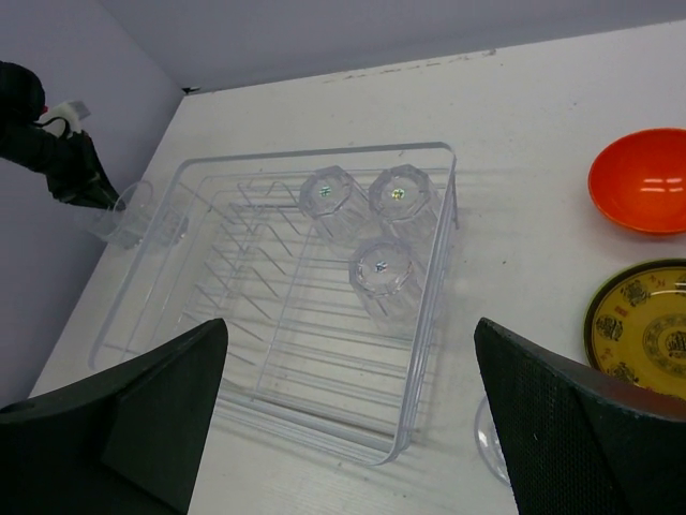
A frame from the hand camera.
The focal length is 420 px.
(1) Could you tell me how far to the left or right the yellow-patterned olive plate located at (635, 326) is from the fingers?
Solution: 25.2 cm to the right
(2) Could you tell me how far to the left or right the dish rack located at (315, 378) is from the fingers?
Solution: 4.1 cm to the left
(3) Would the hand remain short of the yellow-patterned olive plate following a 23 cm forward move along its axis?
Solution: No
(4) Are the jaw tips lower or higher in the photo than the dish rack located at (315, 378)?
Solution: Higher
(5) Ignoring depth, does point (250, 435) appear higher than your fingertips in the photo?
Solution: No
